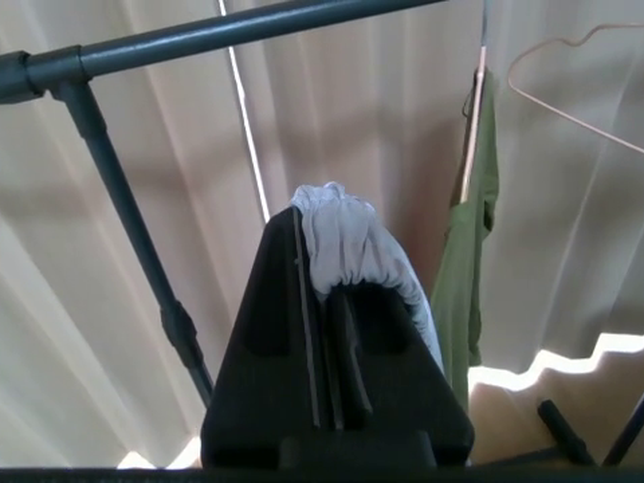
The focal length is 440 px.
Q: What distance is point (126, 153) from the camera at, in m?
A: 0.552 m.
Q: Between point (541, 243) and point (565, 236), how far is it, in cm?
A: 4.9 cm.
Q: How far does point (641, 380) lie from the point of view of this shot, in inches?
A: 48.6 in.
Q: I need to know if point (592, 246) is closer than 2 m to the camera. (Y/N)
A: Y.
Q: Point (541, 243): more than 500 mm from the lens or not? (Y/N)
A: Y.
